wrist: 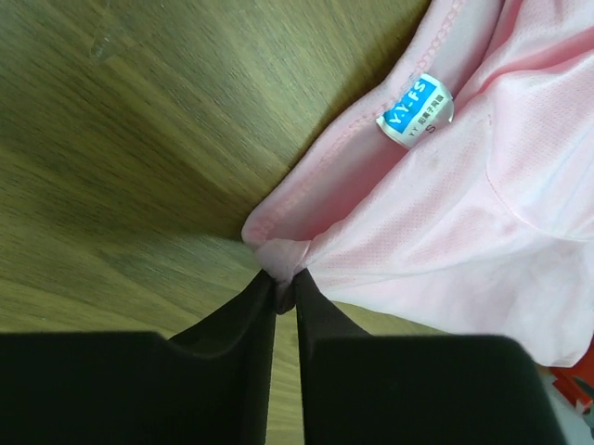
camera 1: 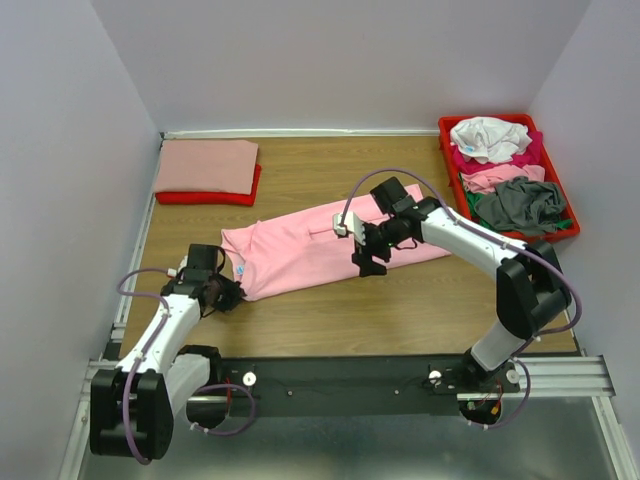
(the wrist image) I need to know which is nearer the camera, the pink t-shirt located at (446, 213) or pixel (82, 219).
pixel (82, 219)
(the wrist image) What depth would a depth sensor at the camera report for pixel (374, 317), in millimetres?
244
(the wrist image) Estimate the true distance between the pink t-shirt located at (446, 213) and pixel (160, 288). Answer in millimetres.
132
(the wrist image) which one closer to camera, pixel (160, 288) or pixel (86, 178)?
pixel (86, 178)
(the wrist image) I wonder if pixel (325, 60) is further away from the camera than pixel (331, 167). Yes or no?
No
